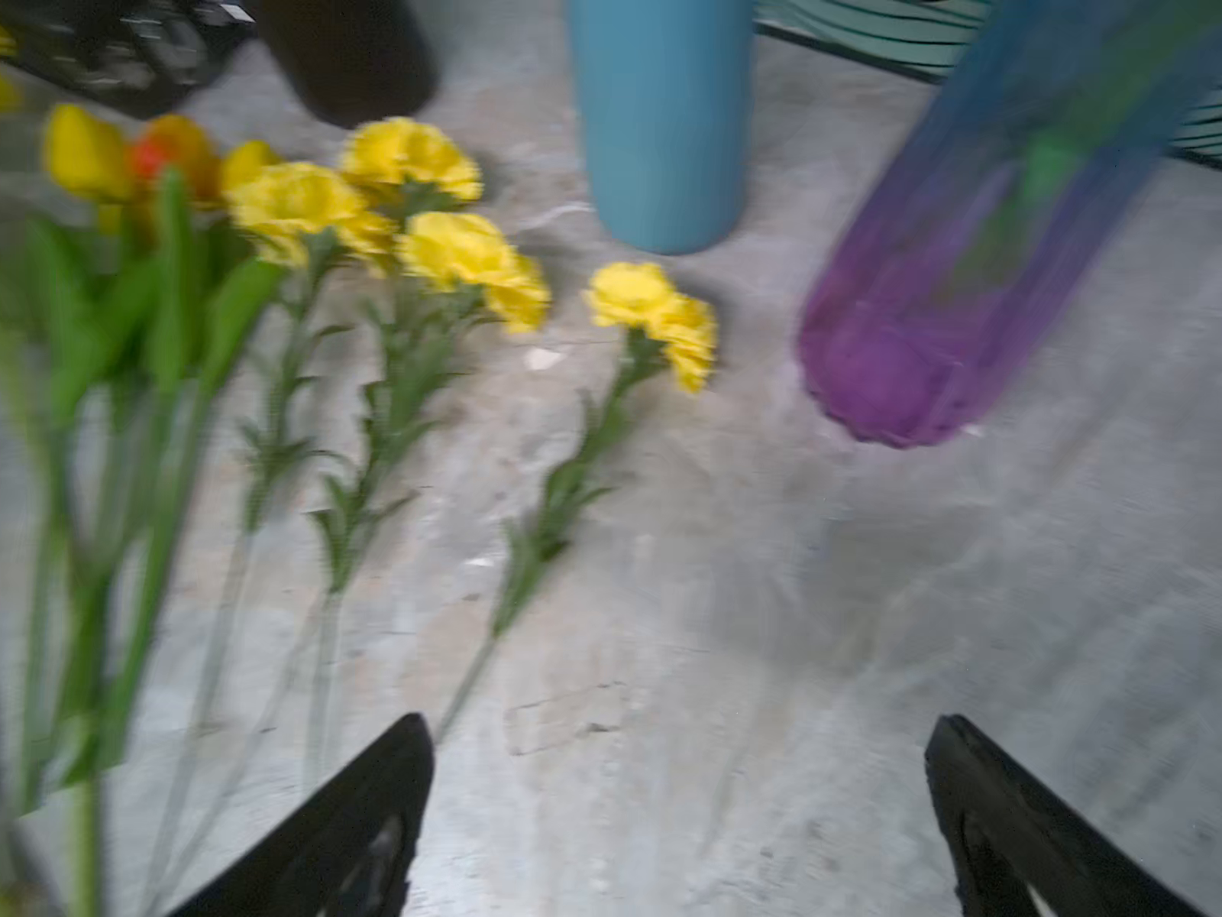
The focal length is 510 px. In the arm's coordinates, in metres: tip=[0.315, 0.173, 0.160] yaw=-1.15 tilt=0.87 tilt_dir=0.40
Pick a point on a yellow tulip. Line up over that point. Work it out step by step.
Yellow tulip: at (88, 170)
Spot straight below the gripper: (670, 714)
Error right in the image ≈ -0.321 m
Error up in the image ≈ 0.251 m
Image right, in the arm's axes = (cos(yaw), sin(yaw)) = (cos(-1.15), sin(-1.15)) = (0.408, -0.913)
Image up, in the arm's axes = (-sin(yaw), cos(yaw)) = (0.913, 0.408)
Move = error right · image right + error up · image up = -0.321 · (0.408, -0.913) + 0.251 · (0.913, 0.408) = (0.098, 0.395) m
Goal = tip + move = (0.315, 0.173) + (0.098, 0.395) = (0.413, 0.568) m
Distance to move = √(0.098² + 0.395²) = 0.407 m
Lined up to begin with (within 0.02 m)? 0.407 ≥ 0.02, so no
